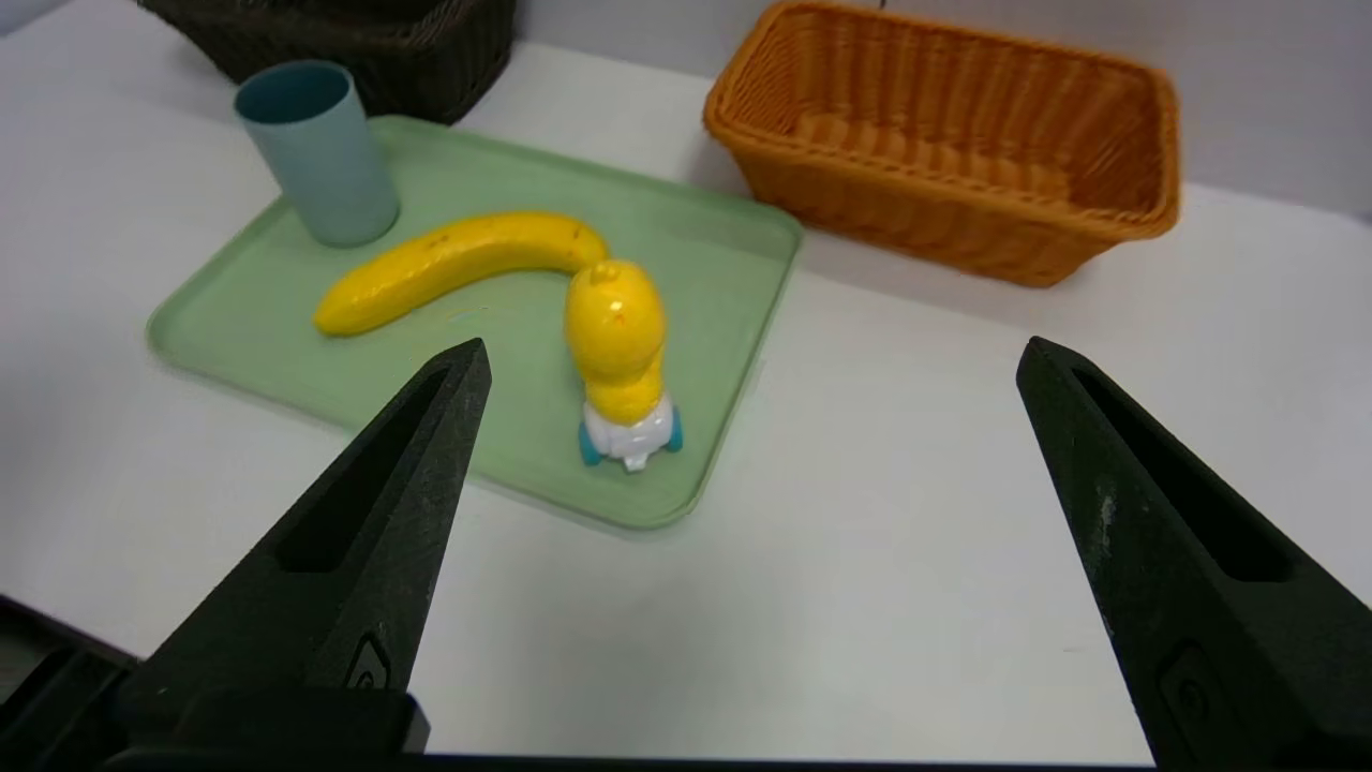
How wide is the cup from the gripper's point of view? (in meters) Use a full sentence. The real width of the cup is roughly 0.066m.
Which is closer: the dark basket, the cup? Use a full sentence. Comparing the dark basket with the cup, the nearer to the camera is the cup.
What's the range from the camera to the tray at (712, 242)? (in meters) Use a full sentence. The depth of the tray at (712, 242) is 0.504m.
